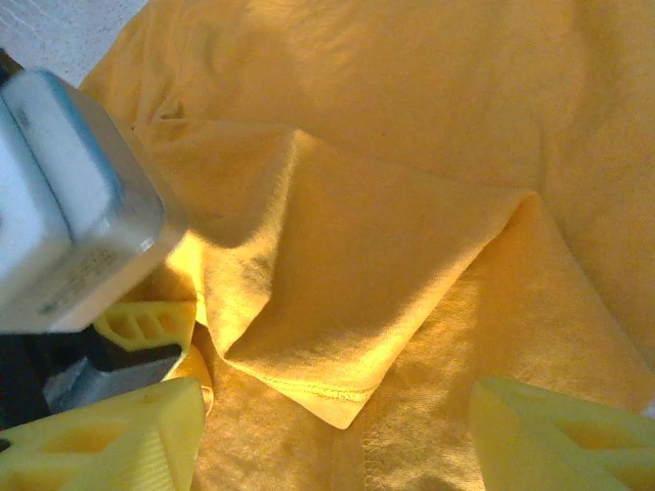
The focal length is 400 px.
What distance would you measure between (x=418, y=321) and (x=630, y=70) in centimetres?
12.8

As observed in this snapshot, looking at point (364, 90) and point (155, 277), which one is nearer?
point (155, 277)

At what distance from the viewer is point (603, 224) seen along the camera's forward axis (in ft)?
0.463

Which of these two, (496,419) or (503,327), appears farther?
(503,327)

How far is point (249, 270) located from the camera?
0.163 m

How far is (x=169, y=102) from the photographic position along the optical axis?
10.12 inches

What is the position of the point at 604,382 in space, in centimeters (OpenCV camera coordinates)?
(8.8, 4.3, 12.7)

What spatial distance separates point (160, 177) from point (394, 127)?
0.409ft

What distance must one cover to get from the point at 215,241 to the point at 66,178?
8.8 cm

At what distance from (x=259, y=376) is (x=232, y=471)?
0.050 metres

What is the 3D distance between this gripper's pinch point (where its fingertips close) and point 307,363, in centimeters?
5.7

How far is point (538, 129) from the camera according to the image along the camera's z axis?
0.164 metres

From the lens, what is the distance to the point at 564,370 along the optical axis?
13.2 cm

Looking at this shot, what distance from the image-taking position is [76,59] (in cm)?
37.3

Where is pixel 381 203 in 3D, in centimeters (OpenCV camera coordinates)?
(2.3, -2.1, 18.1)

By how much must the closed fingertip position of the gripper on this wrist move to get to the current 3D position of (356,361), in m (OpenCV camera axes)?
(0.009, 0.006, 0.052)

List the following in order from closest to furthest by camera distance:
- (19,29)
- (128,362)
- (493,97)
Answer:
(128,362), (493,97), (19,29)

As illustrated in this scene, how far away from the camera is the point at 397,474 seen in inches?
5.54

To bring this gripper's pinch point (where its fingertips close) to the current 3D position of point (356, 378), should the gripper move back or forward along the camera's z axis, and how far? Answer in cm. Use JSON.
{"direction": "forward", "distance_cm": 5.3}

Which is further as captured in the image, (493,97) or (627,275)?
(493,97)

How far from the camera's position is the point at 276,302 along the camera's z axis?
0.172 metres

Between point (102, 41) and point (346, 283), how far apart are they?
1.156 feet

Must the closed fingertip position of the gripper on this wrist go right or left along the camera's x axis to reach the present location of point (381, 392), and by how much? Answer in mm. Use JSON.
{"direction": "right", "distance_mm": 19}

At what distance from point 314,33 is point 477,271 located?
180mm

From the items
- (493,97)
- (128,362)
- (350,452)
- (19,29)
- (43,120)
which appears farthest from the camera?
(19,29)

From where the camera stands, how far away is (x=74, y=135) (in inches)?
2.79

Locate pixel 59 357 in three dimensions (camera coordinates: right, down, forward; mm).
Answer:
(-78, 31, 115)
